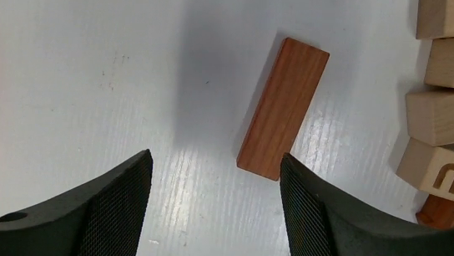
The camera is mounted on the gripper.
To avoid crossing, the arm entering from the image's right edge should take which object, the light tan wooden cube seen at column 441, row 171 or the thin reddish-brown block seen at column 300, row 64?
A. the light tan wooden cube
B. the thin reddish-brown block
A

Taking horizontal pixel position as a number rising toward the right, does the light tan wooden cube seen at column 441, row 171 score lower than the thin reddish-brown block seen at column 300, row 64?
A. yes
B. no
B

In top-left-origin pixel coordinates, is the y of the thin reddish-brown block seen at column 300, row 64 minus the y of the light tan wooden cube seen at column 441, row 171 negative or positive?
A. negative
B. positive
A

